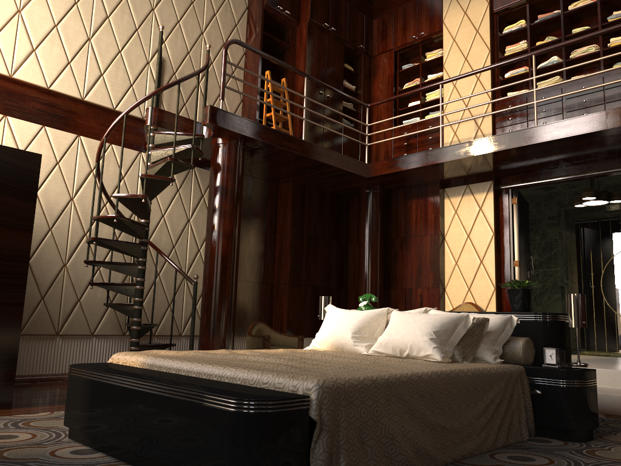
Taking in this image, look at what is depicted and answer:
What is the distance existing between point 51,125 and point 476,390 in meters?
4.18

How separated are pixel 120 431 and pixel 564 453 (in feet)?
6.39

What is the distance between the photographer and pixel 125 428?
2038 millimetres

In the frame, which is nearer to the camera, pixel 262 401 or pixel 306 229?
pixel 262 401

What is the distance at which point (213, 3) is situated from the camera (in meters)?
6.08

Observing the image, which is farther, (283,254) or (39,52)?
(283,254)

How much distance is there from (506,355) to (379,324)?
72 cm

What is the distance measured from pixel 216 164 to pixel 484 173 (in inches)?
114

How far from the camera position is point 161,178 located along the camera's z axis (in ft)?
14.1

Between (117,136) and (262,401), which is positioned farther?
(117,136)

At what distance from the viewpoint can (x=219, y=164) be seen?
4.86 meters

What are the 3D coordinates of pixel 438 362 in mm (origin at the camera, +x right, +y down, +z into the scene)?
(632, 641, 2664)

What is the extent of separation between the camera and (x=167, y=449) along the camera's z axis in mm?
1830

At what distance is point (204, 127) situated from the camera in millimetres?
5013

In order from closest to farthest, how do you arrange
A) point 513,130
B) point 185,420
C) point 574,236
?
point 185,420
point 513,130
point 574,236

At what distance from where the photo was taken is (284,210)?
6425mm

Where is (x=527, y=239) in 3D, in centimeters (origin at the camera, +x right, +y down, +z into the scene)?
(253, 7, 627)

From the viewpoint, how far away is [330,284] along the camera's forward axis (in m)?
6.72

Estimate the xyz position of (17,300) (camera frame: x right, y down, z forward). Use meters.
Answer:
(-1.76, 0.40, 3.23)

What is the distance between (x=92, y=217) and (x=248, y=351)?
7.02 ft

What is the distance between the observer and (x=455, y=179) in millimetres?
6073

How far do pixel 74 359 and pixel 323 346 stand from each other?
2548 millimetres

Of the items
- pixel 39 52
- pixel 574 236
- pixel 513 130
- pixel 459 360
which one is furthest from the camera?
pixel 574 236
